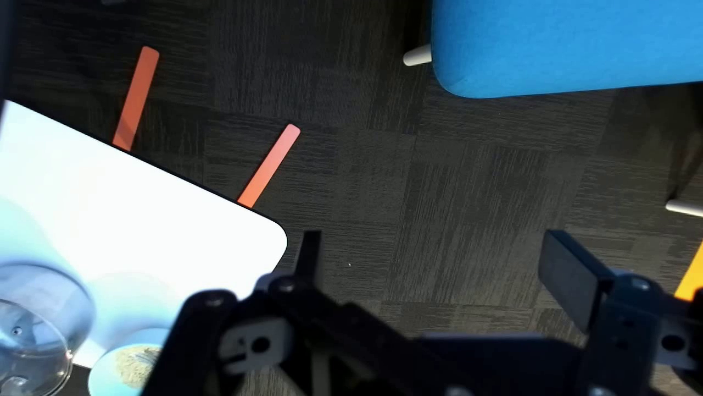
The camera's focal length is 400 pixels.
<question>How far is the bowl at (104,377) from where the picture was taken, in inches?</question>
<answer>It's about 22.6 in away.</answer>
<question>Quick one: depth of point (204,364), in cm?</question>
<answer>Roughly 8.4 cm.</answer>
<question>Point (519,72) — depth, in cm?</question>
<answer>Estimated at 72.9 cm.</answer>
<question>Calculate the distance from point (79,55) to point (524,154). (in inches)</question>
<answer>Best guess: 53.2 in.</answer>
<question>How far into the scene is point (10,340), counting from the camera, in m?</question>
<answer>Maybe 0.514 m.</answer>
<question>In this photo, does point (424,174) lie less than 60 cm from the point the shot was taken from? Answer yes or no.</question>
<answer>No</answer>
